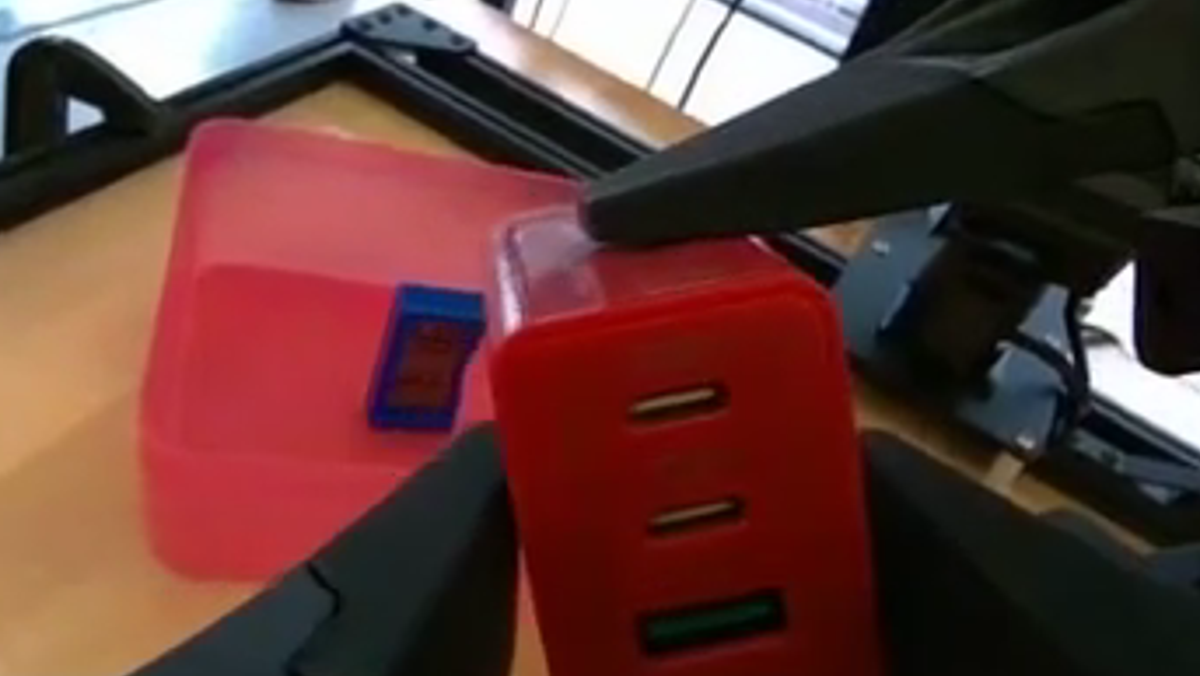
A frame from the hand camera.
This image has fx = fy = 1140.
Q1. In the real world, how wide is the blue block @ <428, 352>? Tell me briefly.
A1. For the blue block @ <428, 352>, the width is 3.2 cm.

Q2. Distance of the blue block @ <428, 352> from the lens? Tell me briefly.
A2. The range from the camera to the blue block @ <428, 352> is 42.5 cm.

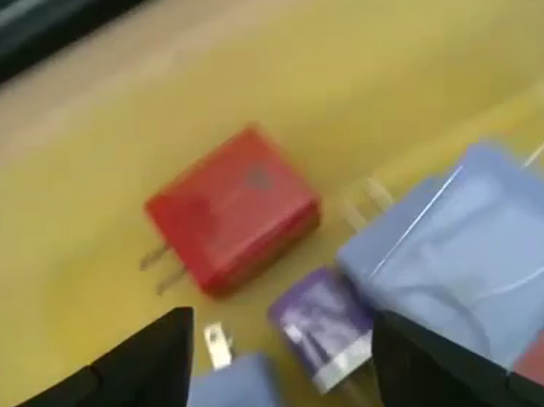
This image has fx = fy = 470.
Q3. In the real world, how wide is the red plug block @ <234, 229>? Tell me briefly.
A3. For the red plug block @ <234, 229>, the width is 5.4 cm.

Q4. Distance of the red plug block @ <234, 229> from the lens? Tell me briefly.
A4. The range from the camera to the red plug block @ <234, 229> is 17.6 cm.

